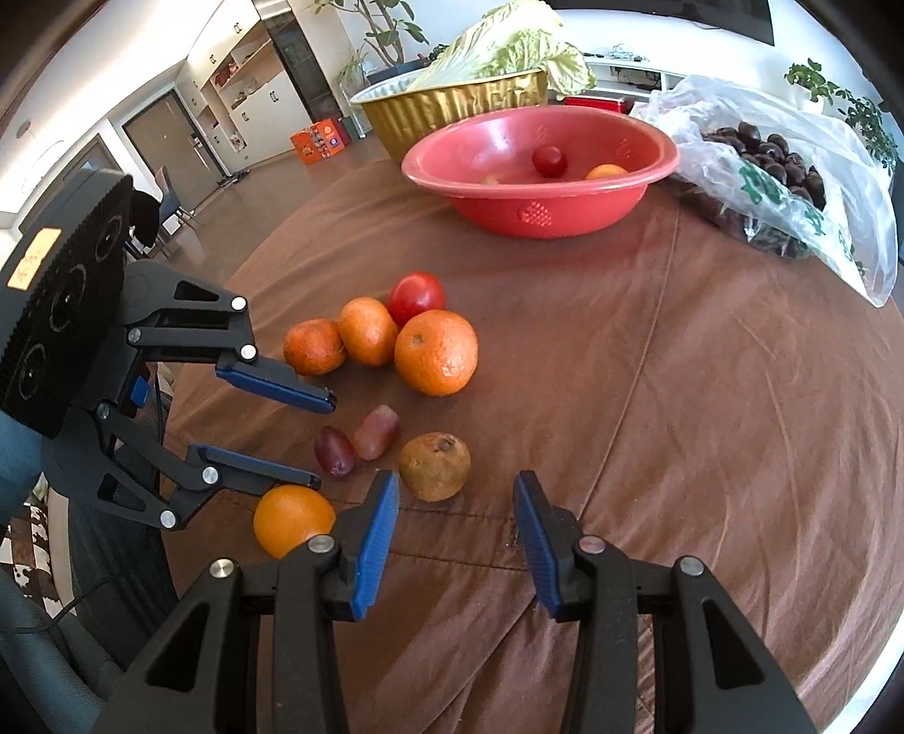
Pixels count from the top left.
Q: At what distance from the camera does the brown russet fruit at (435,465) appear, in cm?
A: ~12.3 cm
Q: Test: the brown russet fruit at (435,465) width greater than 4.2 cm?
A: no
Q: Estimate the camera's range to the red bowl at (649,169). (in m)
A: ~0.136 m
